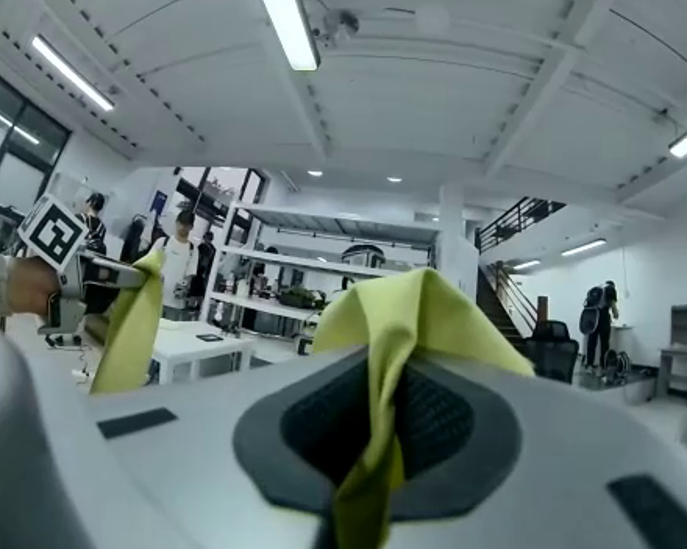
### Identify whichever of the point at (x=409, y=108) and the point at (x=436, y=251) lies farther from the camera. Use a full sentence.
Of the two, the point at (x=409, y=108) and the point at (x=436, y=251), the farther is the point at (x=436, y=251).

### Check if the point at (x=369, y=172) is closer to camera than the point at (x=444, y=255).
No

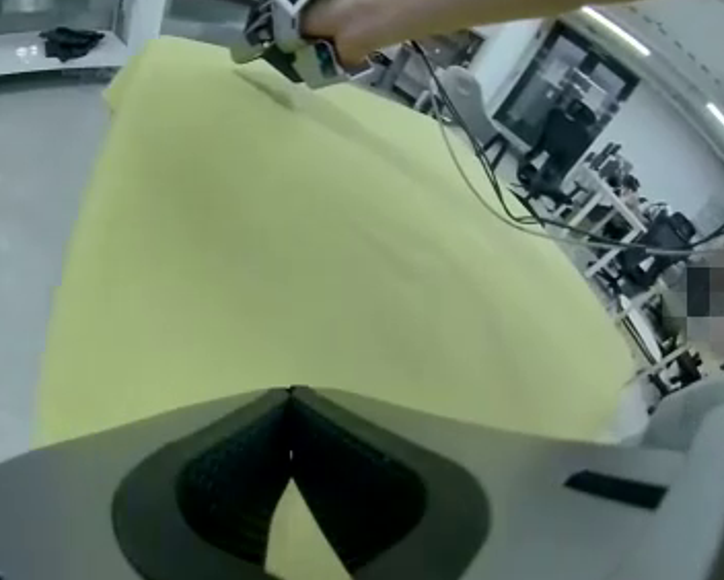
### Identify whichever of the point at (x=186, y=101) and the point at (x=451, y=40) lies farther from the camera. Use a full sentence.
Of the two, the point at (x=186, y=101) and the point at (x=451, y=40), the farther is the point at (x=451, y=40).

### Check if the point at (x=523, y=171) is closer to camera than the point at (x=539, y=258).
No

